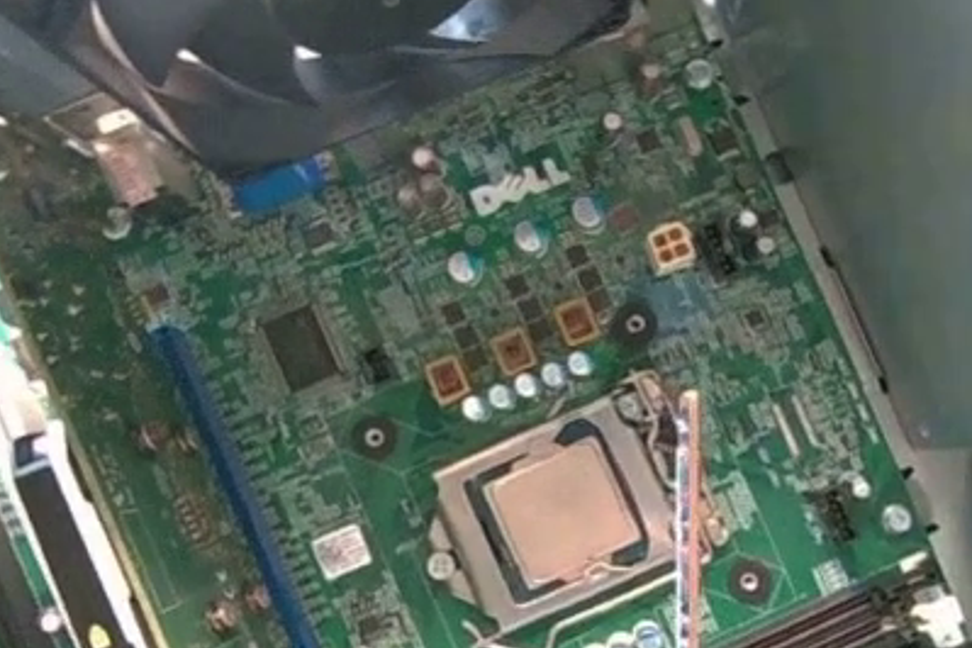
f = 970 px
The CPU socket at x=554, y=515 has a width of 5.7 cm.
